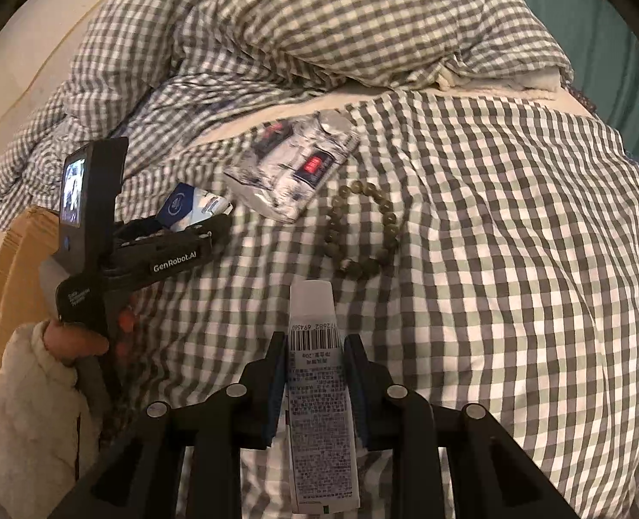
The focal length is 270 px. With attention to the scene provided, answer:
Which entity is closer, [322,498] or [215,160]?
[322,498]

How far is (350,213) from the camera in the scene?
0.222 meters

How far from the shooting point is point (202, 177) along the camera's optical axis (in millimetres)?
292

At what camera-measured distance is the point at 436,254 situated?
18.5 cm

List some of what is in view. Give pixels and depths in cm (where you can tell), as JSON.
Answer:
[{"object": "rumpled checked duvet", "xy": [510, 251], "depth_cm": 16.5}, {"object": "brown cardboard box", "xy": [11, 268]}, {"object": "bead bracelet", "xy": [362, 229]}, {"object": "white tube", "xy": [319, 397], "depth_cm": 9.9}]

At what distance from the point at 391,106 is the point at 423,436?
291 mm

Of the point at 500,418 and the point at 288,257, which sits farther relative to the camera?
the point at 288,257

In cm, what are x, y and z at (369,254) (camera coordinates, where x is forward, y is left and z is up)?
(20.1, -3.8, 0.4)

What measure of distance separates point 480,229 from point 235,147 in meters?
0.303

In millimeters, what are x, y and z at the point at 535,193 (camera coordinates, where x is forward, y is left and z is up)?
(174, -193, 62)

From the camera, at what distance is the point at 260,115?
1.131 ft

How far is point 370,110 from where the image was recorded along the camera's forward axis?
257mm

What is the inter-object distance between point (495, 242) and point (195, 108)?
435 millimetres

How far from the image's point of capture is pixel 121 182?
12.6 centimetres

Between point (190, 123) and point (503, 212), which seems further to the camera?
point (190, 123)

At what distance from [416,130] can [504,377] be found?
0.778 feet

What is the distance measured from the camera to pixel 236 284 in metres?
0.214

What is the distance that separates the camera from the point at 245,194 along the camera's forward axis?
22.0cm
